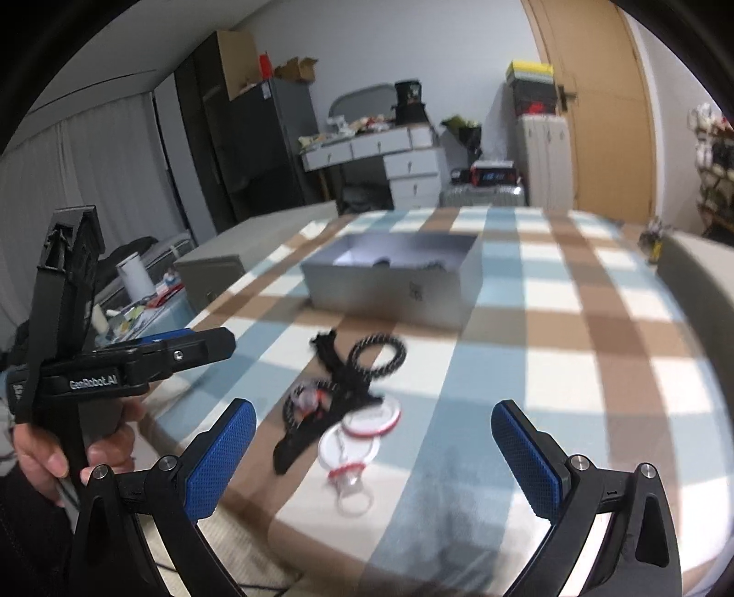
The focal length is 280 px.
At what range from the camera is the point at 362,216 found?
711 millimetres

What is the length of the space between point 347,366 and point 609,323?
10.11 inches

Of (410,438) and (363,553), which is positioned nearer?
(363,553)

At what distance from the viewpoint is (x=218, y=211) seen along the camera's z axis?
2.40m

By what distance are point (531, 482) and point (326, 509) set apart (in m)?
0.12

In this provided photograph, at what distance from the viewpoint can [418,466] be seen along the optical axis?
0.15 m

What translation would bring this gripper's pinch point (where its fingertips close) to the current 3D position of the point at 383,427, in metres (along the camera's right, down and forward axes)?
(0.004, 0.035, 0.047)

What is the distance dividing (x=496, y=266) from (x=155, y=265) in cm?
177.2

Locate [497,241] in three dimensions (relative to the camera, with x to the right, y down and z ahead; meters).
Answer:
(0.197, -0.125, 0.414)

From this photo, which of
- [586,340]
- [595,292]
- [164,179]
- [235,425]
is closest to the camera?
[235,425]

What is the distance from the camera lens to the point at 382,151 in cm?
153.9

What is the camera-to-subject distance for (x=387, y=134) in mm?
1467

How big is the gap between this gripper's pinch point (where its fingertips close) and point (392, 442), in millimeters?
64

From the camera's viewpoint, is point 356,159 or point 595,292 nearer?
point 595,292

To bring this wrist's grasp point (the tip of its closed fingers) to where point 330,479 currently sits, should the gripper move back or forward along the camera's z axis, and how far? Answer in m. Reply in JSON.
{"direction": "forward", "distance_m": 0.028}

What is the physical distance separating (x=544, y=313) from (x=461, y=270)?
0.350 ft

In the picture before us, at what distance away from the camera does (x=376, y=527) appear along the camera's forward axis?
0.13 metres

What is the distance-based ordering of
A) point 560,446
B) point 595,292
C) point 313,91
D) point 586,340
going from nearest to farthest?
point 560,446, point 586,340, point 595,292, point 313,91

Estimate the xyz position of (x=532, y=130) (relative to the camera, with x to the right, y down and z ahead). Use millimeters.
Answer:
(854, -1025, 1104)

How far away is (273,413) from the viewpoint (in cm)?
21.4

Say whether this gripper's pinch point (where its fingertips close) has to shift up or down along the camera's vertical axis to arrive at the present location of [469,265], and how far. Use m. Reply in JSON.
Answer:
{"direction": "up", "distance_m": 0.085}

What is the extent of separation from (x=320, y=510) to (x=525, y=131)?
1728 mm

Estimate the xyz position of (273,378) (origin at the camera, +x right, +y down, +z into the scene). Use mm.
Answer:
(-96, 55, 251)

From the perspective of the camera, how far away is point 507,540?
10.1 centimetres

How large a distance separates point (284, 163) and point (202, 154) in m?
1.13

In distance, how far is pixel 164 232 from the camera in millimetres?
2491

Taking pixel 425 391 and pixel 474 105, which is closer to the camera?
pixel 425 391
